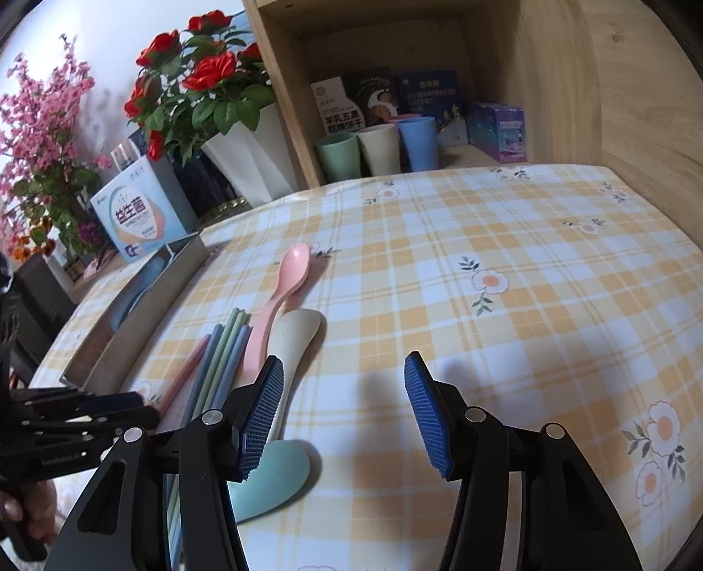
depth at pixel (x=438, y=465) = 6.8 centimeters
depth at pixel (x=548, y=156) = 37.1 centimeters
depth at pixel (x=313, y=228) = 35.4 centimeters
depth at pixel (x=447, y=309) = 19.2 centimeters
depth at pixel (x=464, y=373) = 14.9 centimeters
depth at pixel (x=273, y=309) = 21.6 centimeters
range pixel (x=438, y=465) to pixel (x=313, y=228) = 32.1 centimeters
